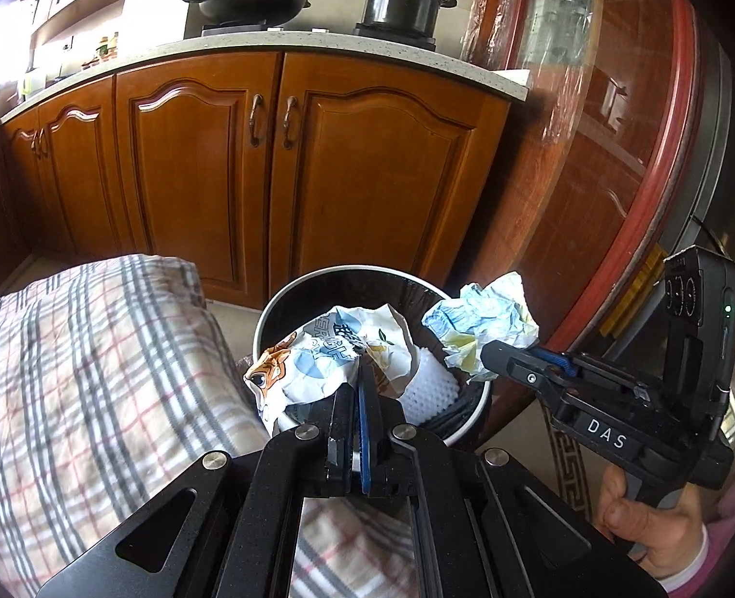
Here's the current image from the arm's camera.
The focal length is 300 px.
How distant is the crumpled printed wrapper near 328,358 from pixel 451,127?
0.561 metres

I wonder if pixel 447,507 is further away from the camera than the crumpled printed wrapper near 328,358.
no

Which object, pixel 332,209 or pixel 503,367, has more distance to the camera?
pixel 332,209

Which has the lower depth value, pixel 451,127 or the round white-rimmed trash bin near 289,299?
the round white-rimmed trash bin near 289,299

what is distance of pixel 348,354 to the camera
0.123 metres

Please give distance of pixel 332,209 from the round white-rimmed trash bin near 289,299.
0.417 metres

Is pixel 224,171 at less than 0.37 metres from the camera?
no

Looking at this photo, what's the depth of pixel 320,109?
0.495 metres

